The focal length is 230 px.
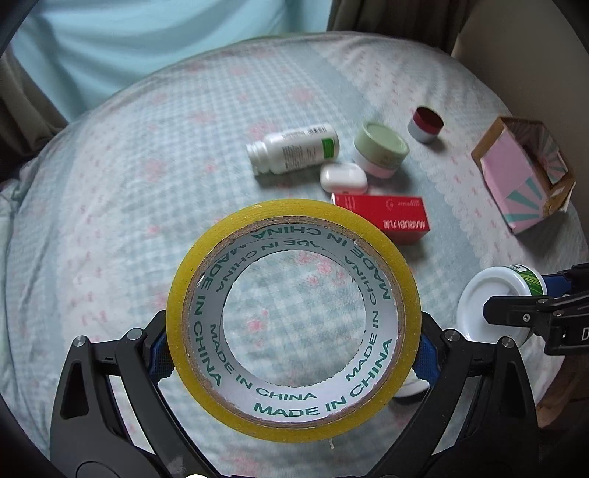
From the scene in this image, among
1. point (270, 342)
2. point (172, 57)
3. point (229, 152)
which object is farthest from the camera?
point (172, 57)

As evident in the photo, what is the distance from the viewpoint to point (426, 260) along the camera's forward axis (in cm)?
23.5

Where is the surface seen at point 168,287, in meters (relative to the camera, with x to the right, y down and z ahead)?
(-0.135, 0.061, 0.211)

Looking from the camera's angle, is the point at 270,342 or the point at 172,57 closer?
the point at 270,342

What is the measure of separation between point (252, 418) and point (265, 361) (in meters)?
0.14

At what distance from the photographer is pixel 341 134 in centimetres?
30.1

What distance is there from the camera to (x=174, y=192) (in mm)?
256

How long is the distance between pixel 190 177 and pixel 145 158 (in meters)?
0.10

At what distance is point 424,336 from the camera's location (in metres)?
0.07

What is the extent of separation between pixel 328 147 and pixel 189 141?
0.667 ft

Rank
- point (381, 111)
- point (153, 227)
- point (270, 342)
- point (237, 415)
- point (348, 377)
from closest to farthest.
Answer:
point (237, 415), point (348, 377), point (270, 342), point (153, 227), point (381, 111)

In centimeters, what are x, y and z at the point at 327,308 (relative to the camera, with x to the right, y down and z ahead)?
(3.5, 7.8, 21.3)

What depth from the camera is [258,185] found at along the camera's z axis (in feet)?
0.86

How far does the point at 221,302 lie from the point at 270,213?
0.164 ft

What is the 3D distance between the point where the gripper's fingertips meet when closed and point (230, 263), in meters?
0.05

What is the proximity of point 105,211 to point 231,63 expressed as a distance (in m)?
0.39

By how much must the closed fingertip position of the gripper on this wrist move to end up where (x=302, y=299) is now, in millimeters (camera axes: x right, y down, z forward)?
(10, 33, 86)

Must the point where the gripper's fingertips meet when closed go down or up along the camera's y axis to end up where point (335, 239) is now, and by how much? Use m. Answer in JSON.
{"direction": "up", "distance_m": 0.031}

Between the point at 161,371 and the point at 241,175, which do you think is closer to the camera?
the point at 161,371

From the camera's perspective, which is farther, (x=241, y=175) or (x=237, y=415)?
(x=241, y=175)

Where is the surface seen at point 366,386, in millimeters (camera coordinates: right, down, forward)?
(30, 63, 71)

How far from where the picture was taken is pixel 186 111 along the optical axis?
0.32 meters

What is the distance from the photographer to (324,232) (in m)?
0.09

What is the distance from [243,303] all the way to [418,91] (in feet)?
1.76

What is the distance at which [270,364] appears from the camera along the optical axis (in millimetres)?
189

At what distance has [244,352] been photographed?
19.2cm

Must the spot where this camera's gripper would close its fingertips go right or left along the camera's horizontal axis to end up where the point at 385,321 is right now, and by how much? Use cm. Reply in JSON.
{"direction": "right", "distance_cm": 3.9}
